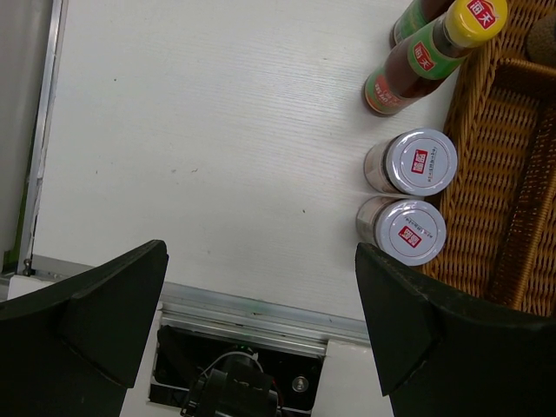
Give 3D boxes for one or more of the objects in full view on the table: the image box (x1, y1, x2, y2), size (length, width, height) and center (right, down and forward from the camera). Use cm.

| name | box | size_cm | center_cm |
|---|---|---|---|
| glass jar with lid | [364, 129, 458, 196] | [6.4, 5.8, 9.4] | [12.7, -4.5, 35.2] |

